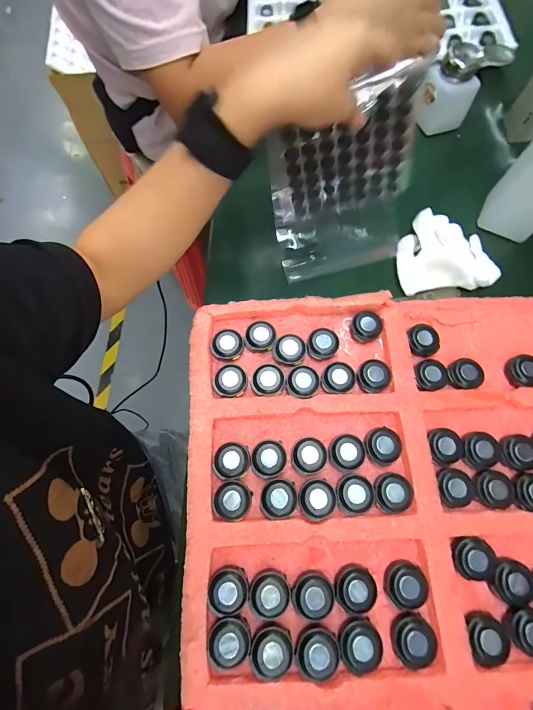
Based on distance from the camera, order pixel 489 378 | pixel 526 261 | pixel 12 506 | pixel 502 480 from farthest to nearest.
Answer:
pixel 526 261 → pixel 489 378 → pixel 502 480 → pixel 12 506

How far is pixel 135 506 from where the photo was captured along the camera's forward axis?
30.9cm

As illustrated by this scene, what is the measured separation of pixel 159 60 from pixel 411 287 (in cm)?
37.4

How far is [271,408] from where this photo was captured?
28.6cm

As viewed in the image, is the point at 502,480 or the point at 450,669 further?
the point at 502,480

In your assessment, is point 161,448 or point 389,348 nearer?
point 389,348

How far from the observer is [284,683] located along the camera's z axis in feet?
0.731

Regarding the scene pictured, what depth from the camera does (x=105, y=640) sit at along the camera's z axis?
197mm

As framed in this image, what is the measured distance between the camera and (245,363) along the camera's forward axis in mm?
312

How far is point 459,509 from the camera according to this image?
263 mm

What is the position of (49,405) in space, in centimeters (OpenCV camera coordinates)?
(-12.8, 3.0, 19.4)

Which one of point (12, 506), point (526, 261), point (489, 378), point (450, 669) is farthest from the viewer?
point (526, 261)

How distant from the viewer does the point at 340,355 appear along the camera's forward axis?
1.027ft

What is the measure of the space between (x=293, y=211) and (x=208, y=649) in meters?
0.384

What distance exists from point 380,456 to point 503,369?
0.150 metres

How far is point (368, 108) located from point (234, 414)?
28.0cm

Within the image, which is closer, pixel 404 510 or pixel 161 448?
pixel 404 510

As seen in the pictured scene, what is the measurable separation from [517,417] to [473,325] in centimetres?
9.1

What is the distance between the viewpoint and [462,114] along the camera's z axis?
0.409 metres

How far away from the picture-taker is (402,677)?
223mm

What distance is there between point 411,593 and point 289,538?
3.66 inches

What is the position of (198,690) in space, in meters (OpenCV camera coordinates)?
(-0.045, 0.224, 0.220)

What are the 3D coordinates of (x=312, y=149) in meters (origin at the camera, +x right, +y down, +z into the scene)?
(0.042, -0.187, 0.299)
